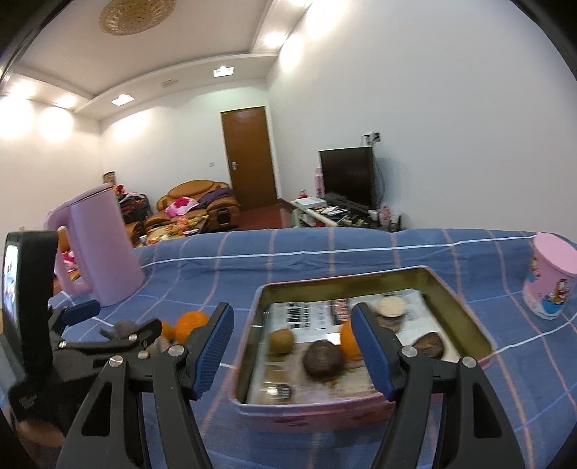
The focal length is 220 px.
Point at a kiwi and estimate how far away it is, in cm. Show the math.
Position in the image: (282, 341)
Opposite edges: (268, 342), (295, 342)
Size in the image = 295 - 268 = 27 px
True size ≈ 2.6 cm
Distance from the camera = focal length * true size / size in the image = 220 * 2.6 / 27 = 21.2 cm
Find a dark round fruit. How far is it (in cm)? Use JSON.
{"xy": [323, 364], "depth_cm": 16.4}
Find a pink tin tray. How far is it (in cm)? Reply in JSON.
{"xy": [310, 415], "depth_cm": 10.9}
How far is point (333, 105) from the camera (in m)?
1.815
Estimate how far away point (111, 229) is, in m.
0.309
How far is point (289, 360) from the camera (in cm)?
19.6
